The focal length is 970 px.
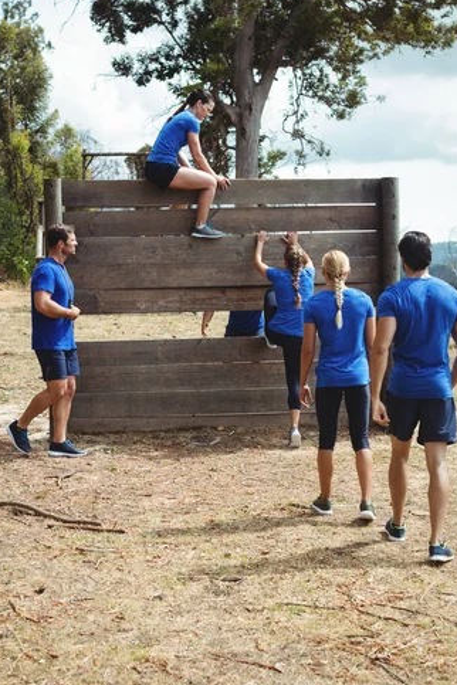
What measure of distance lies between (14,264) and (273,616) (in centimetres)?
2410

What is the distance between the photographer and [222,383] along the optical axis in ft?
31.5

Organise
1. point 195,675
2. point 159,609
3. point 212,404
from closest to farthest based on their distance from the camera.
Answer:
point 195,675
point 159,609
point 212,404

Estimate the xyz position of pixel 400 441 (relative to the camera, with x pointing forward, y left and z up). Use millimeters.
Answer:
(5576, -984, -566)

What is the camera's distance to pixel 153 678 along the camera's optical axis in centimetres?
396

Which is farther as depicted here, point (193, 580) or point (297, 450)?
point (297, 450)

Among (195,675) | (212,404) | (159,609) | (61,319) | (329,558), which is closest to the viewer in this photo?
(195,675)

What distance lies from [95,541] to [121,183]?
432 centimetres

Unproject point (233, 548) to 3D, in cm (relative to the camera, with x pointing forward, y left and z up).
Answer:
(582, -3, -122)

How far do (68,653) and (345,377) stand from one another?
2684mm

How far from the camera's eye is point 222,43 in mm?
22941

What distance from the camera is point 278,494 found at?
23.7 feet

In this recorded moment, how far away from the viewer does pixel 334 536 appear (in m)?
6.06

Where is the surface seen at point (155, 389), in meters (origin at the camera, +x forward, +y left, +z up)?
(9.52, 0.71, -0.46)

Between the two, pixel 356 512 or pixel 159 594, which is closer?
pixel 159 594

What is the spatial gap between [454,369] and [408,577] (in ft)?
3.93

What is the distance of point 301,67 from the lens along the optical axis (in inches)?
1032

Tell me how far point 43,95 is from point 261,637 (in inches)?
1411

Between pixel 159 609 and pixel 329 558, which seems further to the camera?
pixel 329 558

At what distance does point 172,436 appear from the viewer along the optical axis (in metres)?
9.43

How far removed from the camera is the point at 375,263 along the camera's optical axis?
989 cm

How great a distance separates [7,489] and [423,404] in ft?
10.8

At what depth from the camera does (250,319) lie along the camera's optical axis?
990 cm
